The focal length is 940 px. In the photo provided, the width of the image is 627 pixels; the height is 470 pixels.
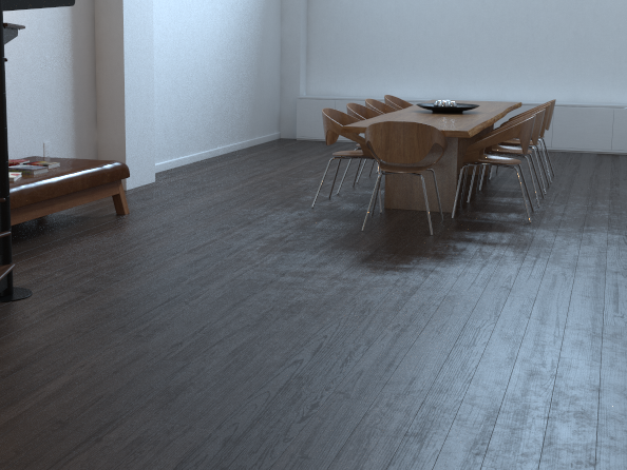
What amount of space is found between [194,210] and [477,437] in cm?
474

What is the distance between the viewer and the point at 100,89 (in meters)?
8.64

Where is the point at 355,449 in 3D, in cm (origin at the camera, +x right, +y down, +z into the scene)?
(14, 74, 329)

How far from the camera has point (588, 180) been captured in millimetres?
9835

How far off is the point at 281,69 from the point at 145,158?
4.88m

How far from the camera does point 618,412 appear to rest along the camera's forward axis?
369 centimetres

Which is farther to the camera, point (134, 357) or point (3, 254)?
point (3, 254)

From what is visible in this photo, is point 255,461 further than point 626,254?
No

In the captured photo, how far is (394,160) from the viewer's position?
6.94 m

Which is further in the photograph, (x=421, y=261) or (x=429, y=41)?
(x=429, y=41)

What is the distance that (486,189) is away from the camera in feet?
30.1

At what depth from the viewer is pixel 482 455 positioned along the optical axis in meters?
3.27

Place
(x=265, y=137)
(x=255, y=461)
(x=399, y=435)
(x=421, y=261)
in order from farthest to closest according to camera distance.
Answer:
(x=265, y=137)
(x=421, y=261)
(x=399, y=435)
(x=255, y=461)

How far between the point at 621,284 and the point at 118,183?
3903 mm

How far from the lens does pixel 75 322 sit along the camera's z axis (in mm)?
4639

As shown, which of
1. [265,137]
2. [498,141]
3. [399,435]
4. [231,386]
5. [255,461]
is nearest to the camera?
[255,461]

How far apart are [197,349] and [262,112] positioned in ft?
29.2

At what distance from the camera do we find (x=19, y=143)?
298 inches

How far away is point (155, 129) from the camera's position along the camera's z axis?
988 cm

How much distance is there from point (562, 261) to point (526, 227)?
116cm

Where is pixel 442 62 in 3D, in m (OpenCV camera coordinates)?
(1.80, -2.41, 13.09)

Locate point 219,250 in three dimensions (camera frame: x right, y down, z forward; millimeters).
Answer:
(-640, 103, 6315)

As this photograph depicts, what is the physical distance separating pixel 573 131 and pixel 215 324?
874cm
